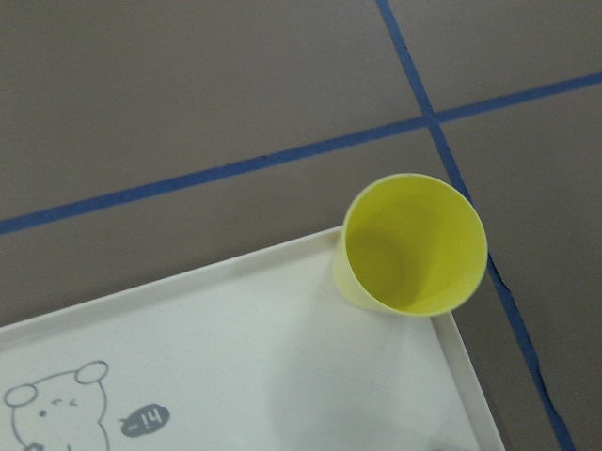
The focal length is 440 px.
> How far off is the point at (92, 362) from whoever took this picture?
0.267 m
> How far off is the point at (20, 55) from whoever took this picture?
0.318 m
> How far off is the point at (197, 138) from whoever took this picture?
0.316 m
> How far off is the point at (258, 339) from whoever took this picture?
0.281 m
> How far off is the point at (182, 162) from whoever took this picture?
0.310 m
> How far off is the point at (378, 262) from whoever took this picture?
0.300 m
